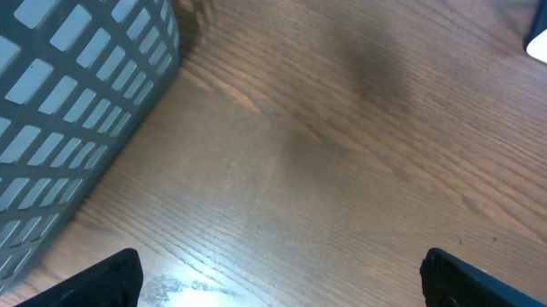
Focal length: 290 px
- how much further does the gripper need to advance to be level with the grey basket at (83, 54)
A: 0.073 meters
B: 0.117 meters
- B
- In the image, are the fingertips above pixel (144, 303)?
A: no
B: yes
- B
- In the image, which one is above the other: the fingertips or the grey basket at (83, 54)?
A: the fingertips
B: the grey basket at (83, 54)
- B
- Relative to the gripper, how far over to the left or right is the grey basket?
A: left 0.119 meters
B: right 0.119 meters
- A
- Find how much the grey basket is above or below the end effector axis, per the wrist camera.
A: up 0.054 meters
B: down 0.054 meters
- A
